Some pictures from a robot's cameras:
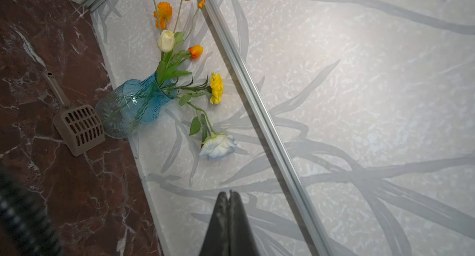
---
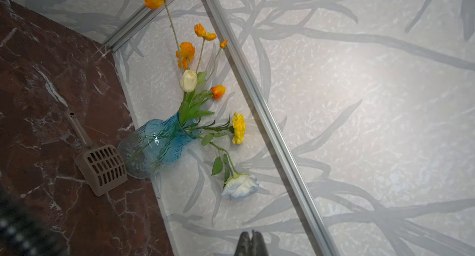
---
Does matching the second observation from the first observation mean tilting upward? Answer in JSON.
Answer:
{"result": "yes"}
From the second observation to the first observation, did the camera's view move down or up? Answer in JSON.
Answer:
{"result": "down"}
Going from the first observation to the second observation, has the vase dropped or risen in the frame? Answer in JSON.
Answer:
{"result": "dropped"}
